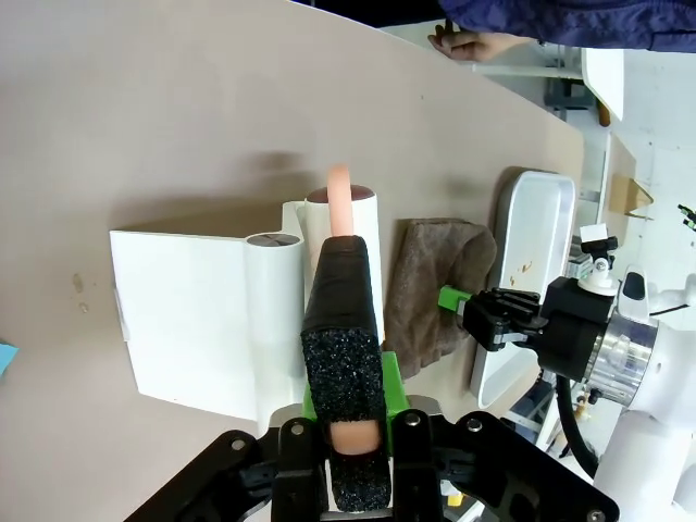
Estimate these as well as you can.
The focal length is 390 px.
* **farther object (the point at 639,296 | the point at 588,67):** The point at 588,67.
* **farthest of the point at 40,255 and the point at 426,343:** The point at 426,343.
* **the point at 60,34 range from camera:** 0.127 m.
* **the point at 606,356 camera distance:** 0.261 m.
* **the point at 567,374 depth:** 0.289 m.
* **Euclidean distance the point at 606,356 to the point at 426,343:** 0.192 m.
* **the point at 639,296 / the point at 40,255 distance:** 0.422 m.
